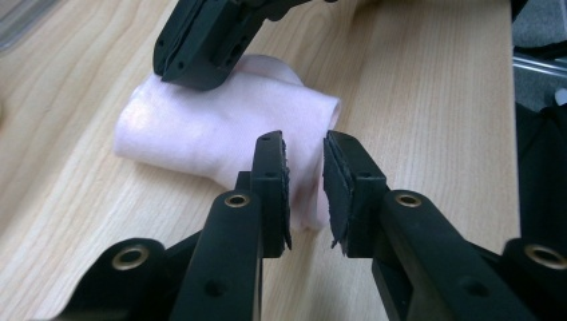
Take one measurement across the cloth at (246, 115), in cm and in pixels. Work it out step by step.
True size ≈ 6.1 cm
Endpoints: (218, 182), (270, 58)
Size in pixels = √((270 − 218)² + (182 − 58)²) = 134 px
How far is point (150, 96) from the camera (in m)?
0.117
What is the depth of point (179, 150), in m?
0.117
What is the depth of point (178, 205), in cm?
12.8
